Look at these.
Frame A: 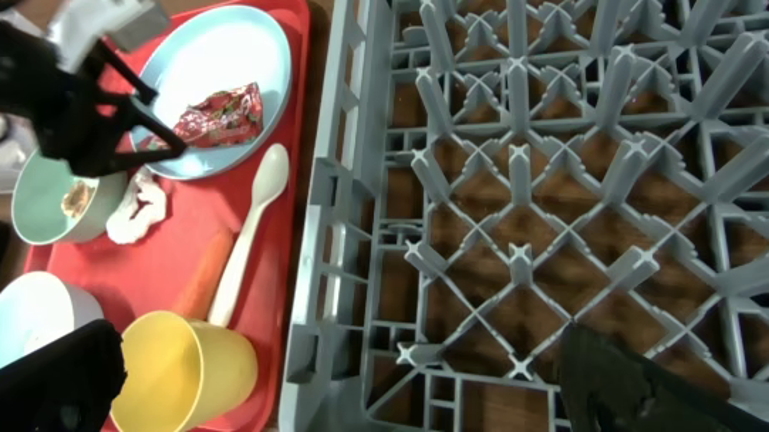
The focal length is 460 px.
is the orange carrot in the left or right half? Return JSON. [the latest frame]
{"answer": "left"}
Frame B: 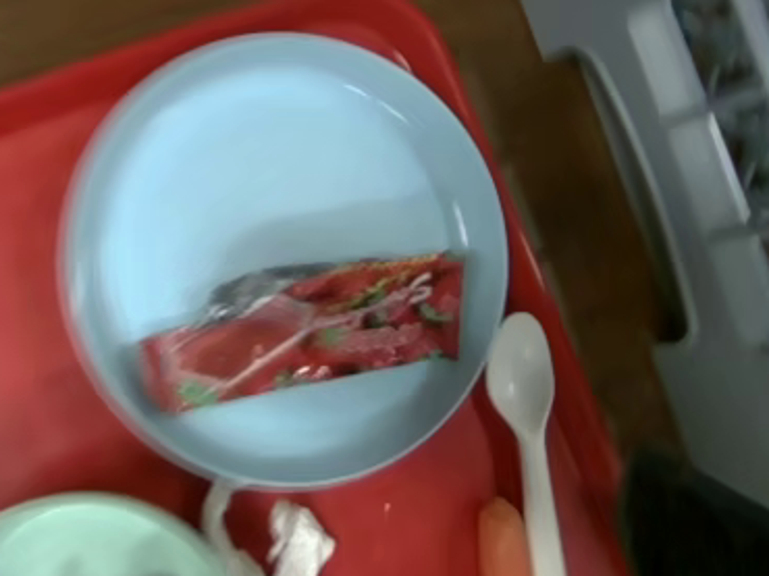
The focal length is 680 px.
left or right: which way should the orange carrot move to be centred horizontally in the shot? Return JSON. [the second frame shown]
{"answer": "left"}
